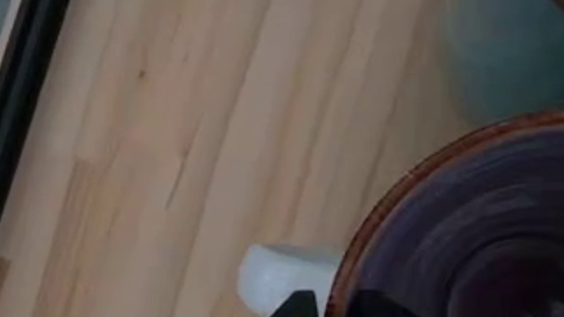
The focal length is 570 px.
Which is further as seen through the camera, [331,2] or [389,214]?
[331,2]

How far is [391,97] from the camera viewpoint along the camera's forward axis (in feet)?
1.136

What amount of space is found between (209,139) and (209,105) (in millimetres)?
21

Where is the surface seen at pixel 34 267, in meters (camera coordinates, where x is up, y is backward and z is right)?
(-0.070, -0.360, -0.159)

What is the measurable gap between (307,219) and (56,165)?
6.53 inches

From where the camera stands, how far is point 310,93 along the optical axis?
35.4 centimetres

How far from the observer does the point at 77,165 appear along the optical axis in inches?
14.46

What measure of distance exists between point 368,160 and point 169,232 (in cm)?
13.1

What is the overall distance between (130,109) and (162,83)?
0.086 feet

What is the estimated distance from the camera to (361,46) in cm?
35.4

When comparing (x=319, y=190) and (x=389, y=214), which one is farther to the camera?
(x=319, y=190)

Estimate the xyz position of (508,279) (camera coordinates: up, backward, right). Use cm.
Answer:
(-3.3, -14.9, 6.1)

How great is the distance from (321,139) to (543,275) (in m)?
0.210

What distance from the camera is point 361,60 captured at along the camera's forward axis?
35.2cm

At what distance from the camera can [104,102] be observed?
37.1cm

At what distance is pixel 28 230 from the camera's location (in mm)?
365

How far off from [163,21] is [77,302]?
186mm

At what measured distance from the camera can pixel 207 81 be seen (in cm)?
36.4

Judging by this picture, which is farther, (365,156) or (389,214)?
(365,156)

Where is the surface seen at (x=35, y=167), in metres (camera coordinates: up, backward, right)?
(-0.006, -0.371, -0.159)

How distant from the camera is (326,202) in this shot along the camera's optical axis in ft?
1.120
